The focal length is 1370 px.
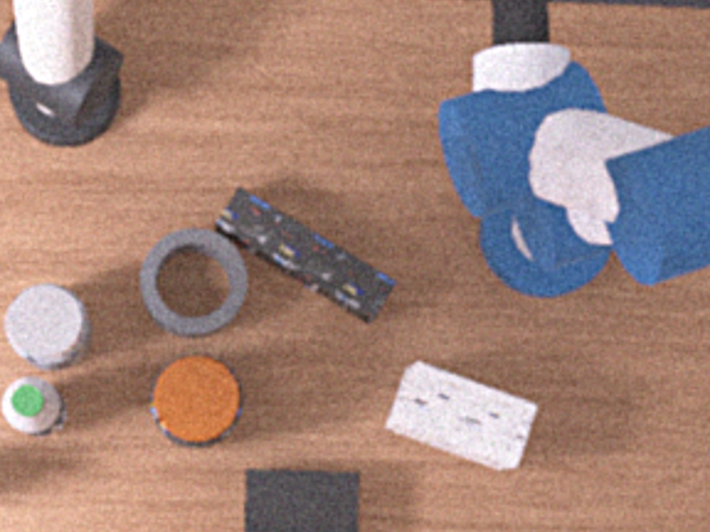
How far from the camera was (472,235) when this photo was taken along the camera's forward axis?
1.445m

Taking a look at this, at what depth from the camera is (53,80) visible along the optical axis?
1272mm

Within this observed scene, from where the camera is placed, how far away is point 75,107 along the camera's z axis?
128.4 cm

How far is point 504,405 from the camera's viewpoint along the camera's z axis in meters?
1.341

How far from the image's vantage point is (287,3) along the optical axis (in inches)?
57.65

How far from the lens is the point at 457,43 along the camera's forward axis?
4.856 ft
